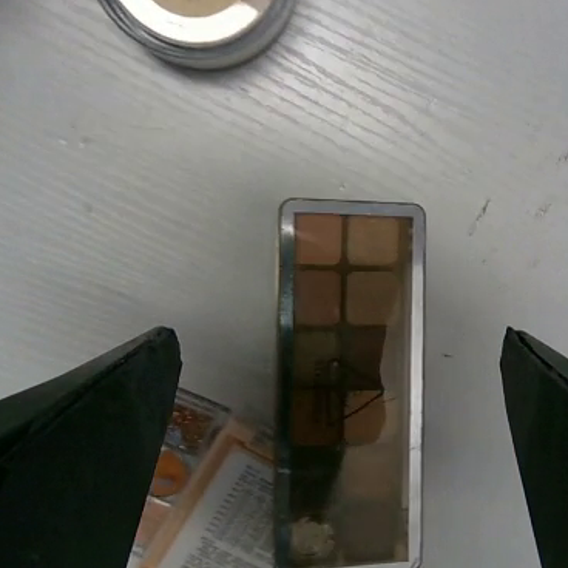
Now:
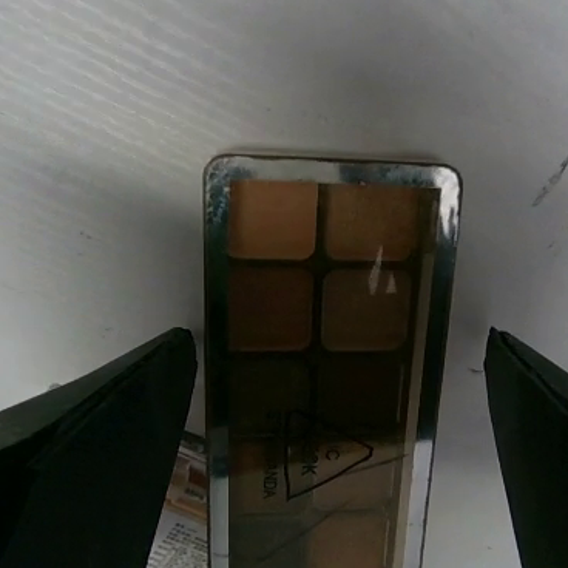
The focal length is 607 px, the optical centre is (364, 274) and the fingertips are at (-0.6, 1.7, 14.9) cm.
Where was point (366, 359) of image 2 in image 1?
[374, 329]
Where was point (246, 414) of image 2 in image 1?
[303, 365]
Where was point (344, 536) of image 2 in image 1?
[366, 467]
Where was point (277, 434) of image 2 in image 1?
[321, 377]
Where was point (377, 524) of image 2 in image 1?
[388, 458]
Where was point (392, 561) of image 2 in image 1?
[401, 491]
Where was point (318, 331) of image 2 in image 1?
[344, 311]
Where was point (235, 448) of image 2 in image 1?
[294, 393]
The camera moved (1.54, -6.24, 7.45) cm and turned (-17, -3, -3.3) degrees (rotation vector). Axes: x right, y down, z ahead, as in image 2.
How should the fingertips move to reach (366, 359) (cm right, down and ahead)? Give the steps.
In image 1: (374, 329)
Lens distortion: small
Without the rotation = (374, 329) rotated by (17, 3, 3.3) degrees = (409, 148)
Parallax in y = 148 − 359 = -211 px
Pixels from centre = 148 − 274 = -126 px
Depth = (focal length × move down − pixels from centre × move ahead) / parallax = (607 × (-6.24) − (-126) × 7.45) / (-211) = (-3787.68 − (-938.7)) / (-211) = -2848.98 / (-211) = 13.5 cm
Right of the camera = (x − centre x) × depth / focal length = (366 − 364) × 13.5 / 607 = 0.0 cm
Down from the camera = (y − centre y) × depth / focal length = (359 − 274) × 13.5 / 607 = 1.9 cm
Offset = (right, down, depth) − fingertips = (0.0, 1.9, 13.5) − (-0.6, 1.7, 14.9) = (0.6, 0.2, -1.4) cm
Between the fingers? yes
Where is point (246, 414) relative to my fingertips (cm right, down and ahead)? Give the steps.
In image 1: (303, 365)
Lens distortion: small
Without the rotation = (303, 365) rotated by (17, 3, 3.3) degrees = (335, 181)
Parallax in y = 181 − 414 = -233 px
Pixels from centre = 181 − 274 = -93 px
Depth = (focal length × move down − pixels from centre × move ahead) / parallax = (607 × (-6.24) − (-93) × 7.45) / (-233) = (-3787.68 − (-692.85)) / (-233) = -3094.83 / (-233) = 13.3 cm
Right of the camera = (x − centre x) × depth / focal length = (246 − 364) × 13.3 / 607 = -2.6 cm
Down from the camera = (y − centre y) × depth / focal length = (414 − 274) × 13.3 / 607 = 3.1 cm
Offset = (right, down, depth) − fingertips = (-2.6, 3.1, 13.3) − (-0.6, 1.7, 14.9) = (-2.0, 1.4, -1.6) cm
Between the fingers? yes
